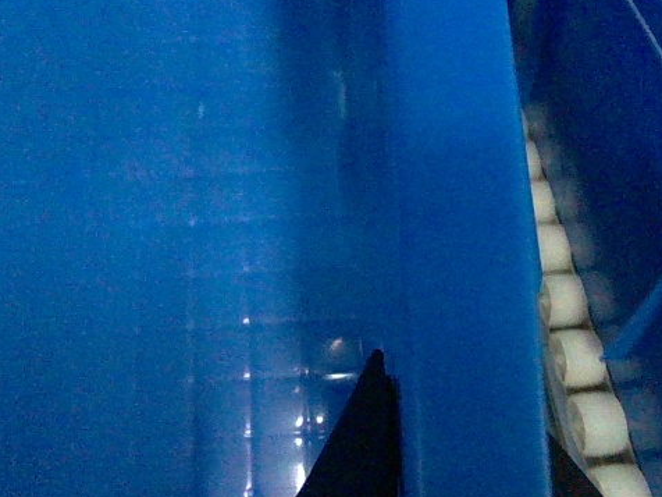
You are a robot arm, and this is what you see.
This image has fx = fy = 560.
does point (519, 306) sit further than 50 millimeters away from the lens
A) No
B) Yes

B

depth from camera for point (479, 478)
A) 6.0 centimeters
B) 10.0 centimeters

A

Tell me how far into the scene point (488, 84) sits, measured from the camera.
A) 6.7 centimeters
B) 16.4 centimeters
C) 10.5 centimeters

A

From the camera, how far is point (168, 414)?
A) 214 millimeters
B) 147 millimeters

A

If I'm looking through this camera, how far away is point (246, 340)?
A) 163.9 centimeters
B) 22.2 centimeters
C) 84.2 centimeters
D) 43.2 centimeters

B

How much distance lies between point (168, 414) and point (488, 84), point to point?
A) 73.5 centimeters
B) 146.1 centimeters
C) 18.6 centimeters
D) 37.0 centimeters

C

